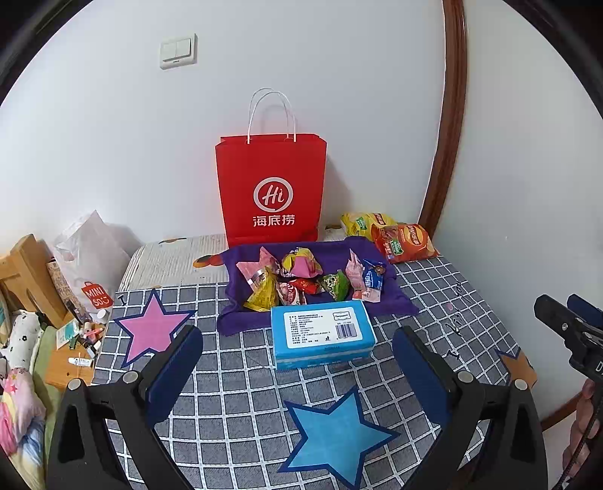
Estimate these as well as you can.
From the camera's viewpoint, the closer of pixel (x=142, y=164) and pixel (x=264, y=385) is pixel (x=264, y=385).
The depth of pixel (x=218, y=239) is 61.7 cm.
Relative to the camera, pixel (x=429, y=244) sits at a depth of 57.2 cm.
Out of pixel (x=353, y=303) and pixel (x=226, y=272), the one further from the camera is pixel (x=226, y=272).
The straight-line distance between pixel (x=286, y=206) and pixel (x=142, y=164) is 39.7 cm.
